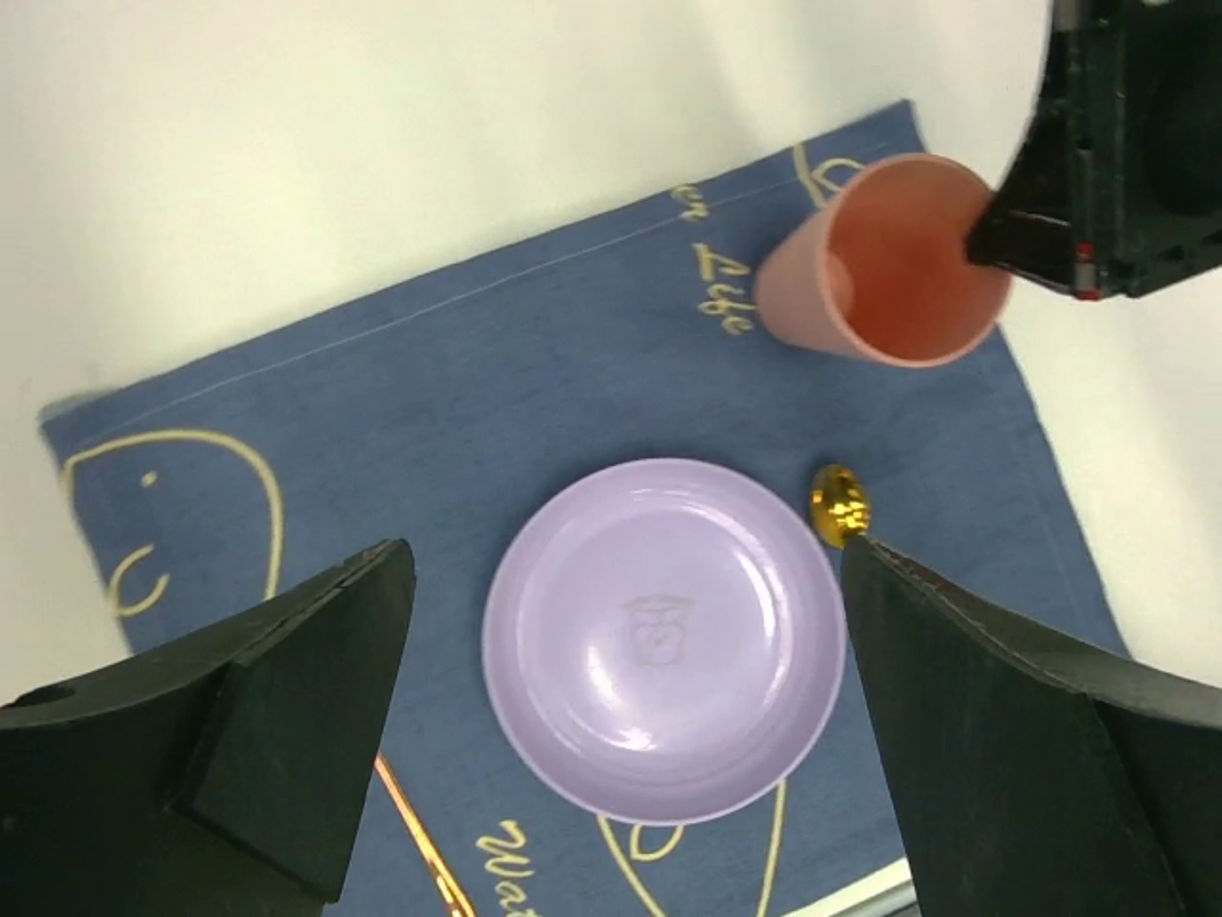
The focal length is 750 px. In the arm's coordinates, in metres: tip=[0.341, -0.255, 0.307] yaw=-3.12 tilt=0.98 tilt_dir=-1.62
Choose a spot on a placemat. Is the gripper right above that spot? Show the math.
Placemat: at (422, 411)
Spot straight below the gripper: (581, 545)
Offset right in the image ≈ -0.089 m
Offset up in the image ≈ 0.076 m
Image right, in the arm's axes = (cos(yaw), sin(yaw)) = (cos(-3.12), sin(-3.12)) = (-1.000, -0.022)
Image up, in the arm's axes = (-sin(yaw), cos(yaw)) = (0.022, -1.000)
Move = offset right * image right + offset up * image up = -0.089 * (-1.000, -0.022) + 0.076 * (0.022, -1.000) = (0.091, -0.074) m
New position = tip + move = (0.341, -0.255) + (0.091, -0.074) = (0.432, -0.329) m
Distance to move = sqrt(0.091^2 + (-0.074)^2) = 0.117 m
Lined up (within 0.02 m)? 0.117 >= 0.02, so no
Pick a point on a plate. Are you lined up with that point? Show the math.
Plate: at (663, 616)
Spot straight below the gripper: (581, 545)
Offset right in the image ≈ 0.048 m
Offset up in the image ≈ -0.040 m
Image right, in the arm's axes = (cos(yaw), sin(yaw)) = (cos(-3.12), sin(-3.12)) = (-1.000, -0.022)
Image up, in the arm's axes = (-sin(yaw), cos(yaw)) = (0.022, -1.000)
Move = offset right * image right + offset up * image up = 0.048 * (-1.000, -0.022) + (-0.040) * (0.022, -1.000) = (-0.049, 0.039) m
New position = tip + move = (0.341, -0.255) + (-0.049, 0.039) = (0.292, -0.216) m
Distance to move = sqrt((-0.049)^2 + 0.039^2) = 0.063 m
Lined up (within 0.02 m)? 0.063 >= 0.02, so no
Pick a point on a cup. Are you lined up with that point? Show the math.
Cup: at (875, 281)
Spot straight below the gripper: (581, 545)
Offset right in the image ≈ 0.155 m
Offset up in the image ≈ 0.140 m
Image right, in the arm's axes = (cos(yaw), sin(yaw)) = (cos(-3.12), sin(-3.12)) = (-1.000, -0.022)
Image up, in the arm's axes = (-sin(yaw), cos(yaw)) = (0.022, -1.000)
Move = offset right * image right + offset up * image up = 0.155 * (-1.000, -0.022) + 0.140 * (0.022, -1.000) = (-0.152, -0.143) m
New position = tip + move = (0.341, -0.255) + (-0.152, -0.143) = (0.189, -0.398) m
Distance to move = sqrt((-0.152)^2 + (-0.143)^2) = 0.209 m
Lined up (within 0.02 m)? 0.209 >= 0.02, so no
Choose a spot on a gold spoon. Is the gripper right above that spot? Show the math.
Gold spoon: at (837, 495)
Spot straight below the gripper: (581, 545)
Offset right in the image ≈ 0.148 m
Offset up in the image ≈ 0.029 m
Image right, in the arm's axes = (cos(yaw), sin(yaw)) = (cos(-3.12), sin(-3.12)) = (-1.000, -0.022)
Image up, in the arm's axes = (-sin(yaw), cos(yaw)) = (0.022, -1.000)
Move = offset right * image right + offset up * image up = 0.148 * (-1.000, -0.022) + 0.029 * (0.022, -1.000) = (-0.147, -0.032) m
New position = tip + move = (0.341, -0.255) + (-0.147, -0.032) = (0.194, -0.287) m
Distance to move = sqrt((-0.147)^2 + (-0.032)^2) = 0.150 m
Lined up (within 0.02 m)? 0.150 >= 0.02, so no
